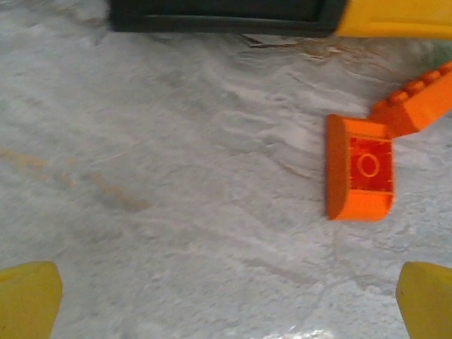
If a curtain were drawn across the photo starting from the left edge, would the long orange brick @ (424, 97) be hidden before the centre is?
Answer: no
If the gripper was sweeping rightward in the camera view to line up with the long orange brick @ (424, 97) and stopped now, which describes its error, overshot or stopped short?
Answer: stopped short
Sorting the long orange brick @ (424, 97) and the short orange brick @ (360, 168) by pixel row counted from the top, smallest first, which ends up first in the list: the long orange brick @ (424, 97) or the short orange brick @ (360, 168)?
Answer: the long orange brick
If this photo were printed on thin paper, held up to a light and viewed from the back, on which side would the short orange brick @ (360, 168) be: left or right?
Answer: left
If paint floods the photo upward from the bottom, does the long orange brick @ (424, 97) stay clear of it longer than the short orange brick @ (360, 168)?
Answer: yes
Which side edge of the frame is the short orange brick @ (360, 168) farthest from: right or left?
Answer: left
